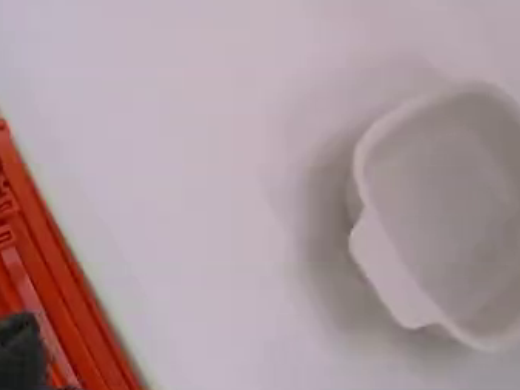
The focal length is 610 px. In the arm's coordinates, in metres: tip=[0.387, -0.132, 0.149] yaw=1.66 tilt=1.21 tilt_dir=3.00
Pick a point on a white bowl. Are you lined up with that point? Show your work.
White bowl: pixel (374, 244)
Where the gripper would land if lowered vertically: below the picture
Error right in the picture ≈ 0.104 m
Error up in the picture ≈ 0.110 m
Picture right, in the arm's axes = (cos(yaw), sin(yaw)) = (cos(1.66), sin(1.66)) = (-0.089, 0.996)
Picture up, in the arm's axes = (-sin(yaw), cos(yaw)) = (-0.996, -0.089)
Move = error right × picture right + error up × picture up = 0.104 × (-0.089, 0.996) + 0.110 × (-0.996, -0.089) = (-0.119, 0.094) m
Goal = tip + move = (0.387, -0.132) + (-0.119, 0.094) = (0.268, -0.038) m
Distance to move = √((-0.119)² + 0.094²) = 0.152 m
Lined up (within 0.02 m)? 0.152 ≥ 0.02, so no
